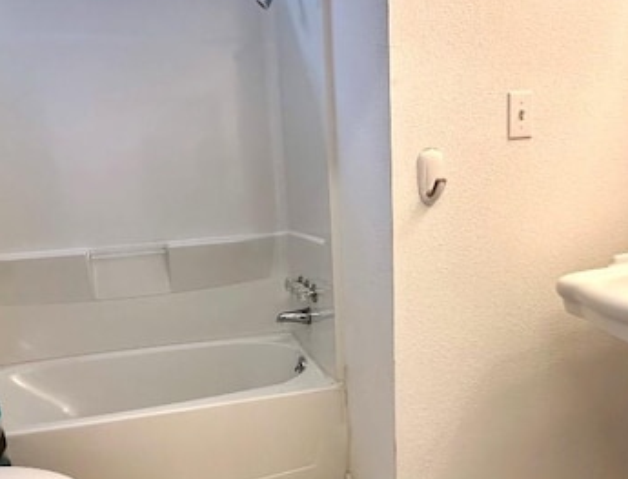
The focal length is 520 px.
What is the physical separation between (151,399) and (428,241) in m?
1.37

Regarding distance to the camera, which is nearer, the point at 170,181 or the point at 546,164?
the point at 546,164

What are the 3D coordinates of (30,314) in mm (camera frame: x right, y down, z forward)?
(-1151, 301, 1984)

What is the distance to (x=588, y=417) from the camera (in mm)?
1504

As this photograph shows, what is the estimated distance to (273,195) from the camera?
231cm

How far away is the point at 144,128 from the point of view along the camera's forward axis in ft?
6.89

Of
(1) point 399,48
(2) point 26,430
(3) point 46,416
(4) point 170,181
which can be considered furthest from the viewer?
(4) point 170,181

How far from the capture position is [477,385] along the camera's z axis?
4.52 feet

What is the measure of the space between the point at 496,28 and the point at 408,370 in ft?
2.70

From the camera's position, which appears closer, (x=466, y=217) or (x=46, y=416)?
(x=466, y=217)

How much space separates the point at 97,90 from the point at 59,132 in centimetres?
22

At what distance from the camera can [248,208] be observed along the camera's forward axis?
227 cm

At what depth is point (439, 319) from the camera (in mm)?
1318

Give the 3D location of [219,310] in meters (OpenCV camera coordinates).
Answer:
(-0.42, 0.31, 2.24)

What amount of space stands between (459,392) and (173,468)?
2.91 ft

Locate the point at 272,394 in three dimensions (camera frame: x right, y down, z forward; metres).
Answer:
(-0.14, 0.49, 1.63)

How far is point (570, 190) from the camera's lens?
1.38m

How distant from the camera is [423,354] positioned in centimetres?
132

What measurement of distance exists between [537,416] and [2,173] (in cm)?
202

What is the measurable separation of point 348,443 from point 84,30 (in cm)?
182

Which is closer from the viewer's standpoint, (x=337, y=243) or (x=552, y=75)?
(x=552, y=75)

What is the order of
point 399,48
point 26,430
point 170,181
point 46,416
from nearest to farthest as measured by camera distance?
point 399,48 → point 26,430 → point 46,416 → point 170,181

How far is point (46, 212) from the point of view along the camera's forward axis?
6.60 ft
